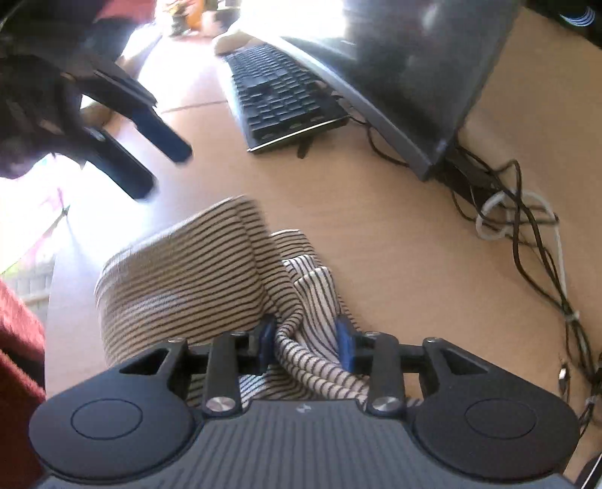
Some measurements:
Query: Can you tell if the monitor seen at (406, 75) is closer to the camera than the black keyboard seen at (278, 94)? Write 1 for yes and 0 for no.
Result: 1
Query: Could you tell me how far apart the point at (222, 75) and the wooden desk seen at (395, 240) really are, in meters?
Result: 0.480 m
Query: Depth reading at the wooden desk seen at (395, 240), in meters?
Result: 0.259 m
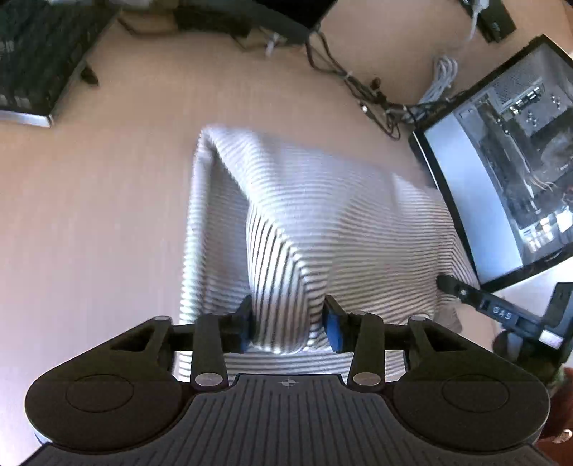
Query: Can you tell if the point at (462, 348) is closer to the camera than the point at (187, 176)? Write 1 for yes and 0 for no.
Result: 1
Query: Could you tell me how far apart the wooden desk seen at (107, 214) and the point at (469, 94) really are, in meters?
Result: 0.581 m
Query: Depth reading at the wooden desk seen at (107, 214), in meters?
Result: 0.144 m
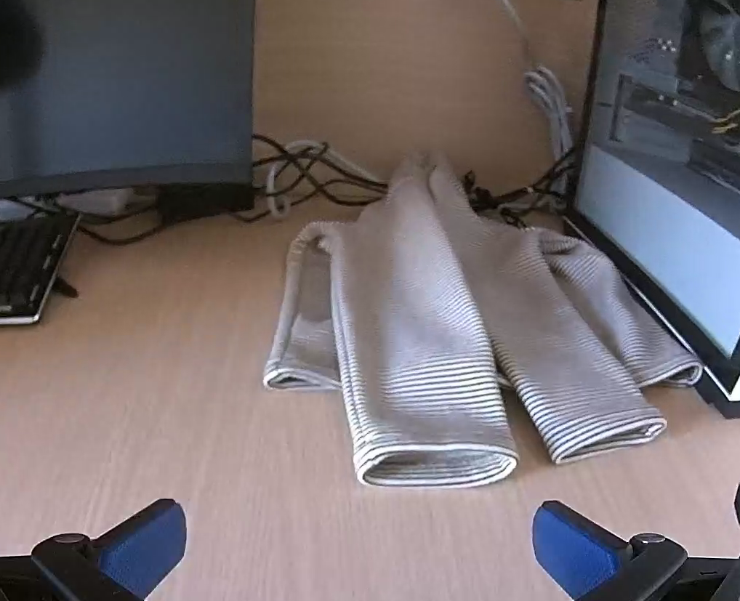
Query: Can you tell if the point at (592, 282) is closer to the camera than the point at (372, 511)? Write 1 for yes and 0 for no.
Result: 0
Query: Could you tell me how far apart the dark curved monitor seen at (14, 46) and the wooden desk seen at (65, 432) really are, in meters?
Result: 0.306 m
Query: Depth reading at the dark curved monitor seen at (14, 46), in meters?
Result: 0.337 m
